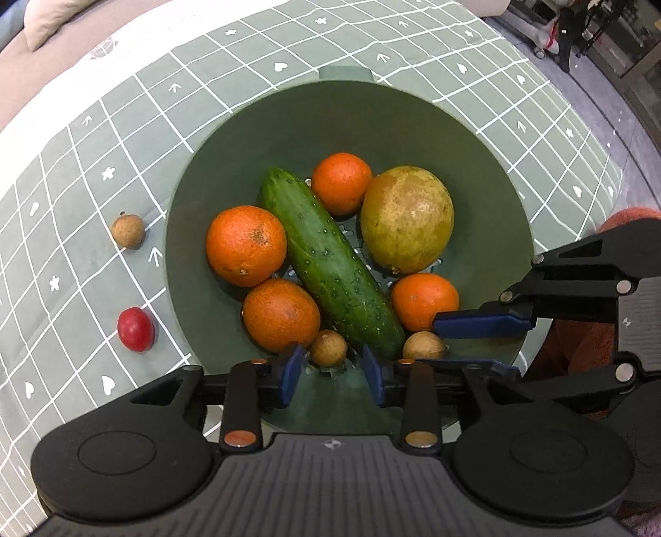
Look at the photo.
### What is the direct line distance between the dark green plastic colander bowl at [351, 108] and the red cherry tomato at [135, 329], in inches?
About 7.7 inches.

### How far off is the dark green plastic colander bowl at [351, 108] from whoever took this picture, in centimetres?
Close to 17.0 centimetres.

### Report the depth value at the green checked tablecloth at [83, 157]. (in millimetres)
204 millimetres.

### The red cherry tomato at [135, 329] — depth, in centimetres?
The red cherry tomato at [135, 329] sits about 16.8 centimetres away.

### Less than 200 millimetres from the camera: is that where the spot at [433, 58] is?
no

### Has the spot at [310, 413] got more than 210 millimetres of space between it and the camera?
no

